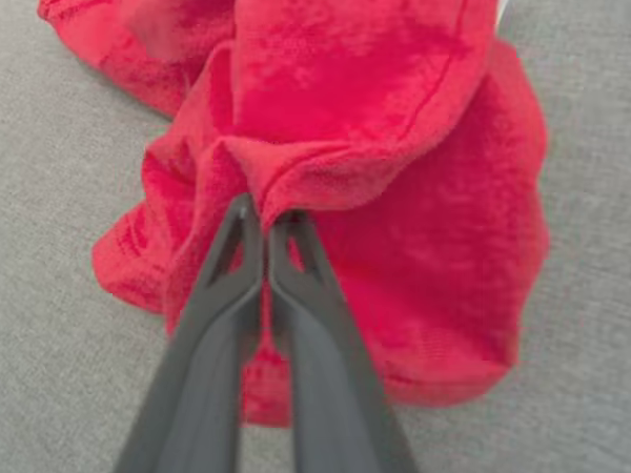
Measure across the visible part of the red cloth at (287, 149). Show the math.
Physical span: about 12.7 cm
Endpoints: (142, 171), (539, 113)
Span in pixels = sqrt((539 - 142)^2 + (171 - 113)^2) = 401 px
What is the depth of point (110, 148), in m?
0.27
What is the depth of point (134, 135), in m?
0.27
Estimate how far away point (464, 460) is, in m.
0.15
